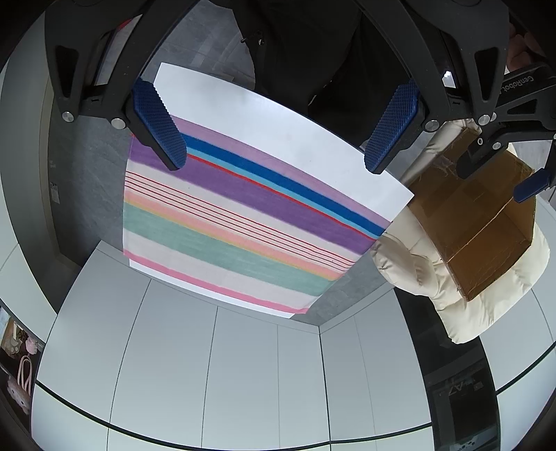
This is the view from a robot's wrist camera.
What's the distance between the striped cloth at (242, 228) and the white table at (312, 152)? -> 20.8 centimetres
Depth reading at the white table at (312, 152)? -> 34.2 centimetres
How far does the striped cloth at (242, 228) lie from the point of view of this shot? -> 44.1 centimetres
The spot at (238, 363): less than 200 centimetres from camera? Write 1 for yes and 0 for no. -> 1
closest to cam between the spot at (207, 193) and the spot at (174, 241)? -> the spot at (207, 193)
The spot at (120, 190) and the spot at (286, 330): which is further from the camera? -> the spot at (286, 330)
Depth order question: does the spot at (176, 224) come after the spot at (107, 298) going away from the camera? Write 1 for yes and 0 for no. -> 0
